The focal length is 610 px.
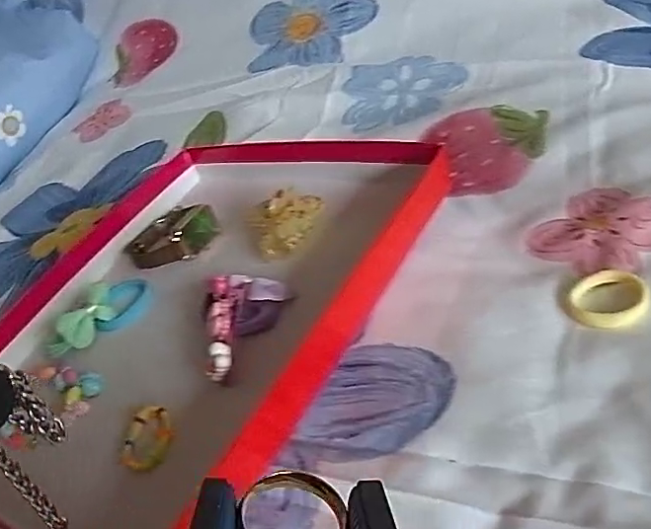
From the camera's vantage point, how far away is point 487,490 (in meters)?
0.200

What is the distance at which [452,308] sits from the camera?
0.935 feet

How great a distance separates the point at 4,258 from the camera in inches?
19.61

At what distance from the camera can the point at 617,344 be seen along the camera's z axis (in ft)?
0.800

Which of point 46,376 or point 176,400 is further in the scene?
point 46,376

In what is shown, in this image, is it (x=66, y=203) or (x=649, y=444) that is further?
(x=66, y=203)

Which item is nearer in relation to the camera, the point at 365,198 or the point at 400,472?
the point at 400,472

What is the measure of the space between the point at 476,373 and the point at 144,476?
149 millimetres

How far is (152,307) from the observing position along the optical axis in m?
0.346

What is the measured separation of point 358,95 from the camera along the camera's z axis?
1.750 ft

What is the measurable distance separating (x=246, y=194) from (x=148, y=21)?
1.464ft

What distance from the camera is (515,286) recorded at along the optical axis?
29.3cm

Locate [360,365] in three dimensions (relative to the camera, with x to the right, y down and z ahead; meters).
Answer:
(0.016, 0.045, 0.267)

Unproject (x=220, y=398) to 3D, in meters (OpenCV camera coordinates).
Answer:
(-0.048, 0.061, 0.270)

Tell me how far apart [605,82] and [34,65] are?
65.8 cm

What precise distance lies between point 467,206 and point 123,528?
0.875 ft

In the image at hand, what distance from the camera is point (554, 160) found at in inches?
14.70

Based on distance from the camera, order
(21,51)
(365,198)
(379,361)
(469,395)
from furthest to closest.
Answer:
1. (21,51)
2. (365,198)
3. (379,361)
4. (469,395)

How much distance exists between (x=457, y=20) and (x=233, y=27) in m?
0.259

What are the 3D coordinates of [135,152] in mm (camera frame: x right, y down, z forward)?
(-193, -119, 599)

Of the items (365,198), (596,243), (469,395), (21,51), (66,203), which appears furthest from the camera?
(21,51)

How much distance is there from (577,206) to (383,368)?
16.3 centimetres

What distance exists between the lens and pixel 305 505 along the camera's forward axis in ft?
0.711
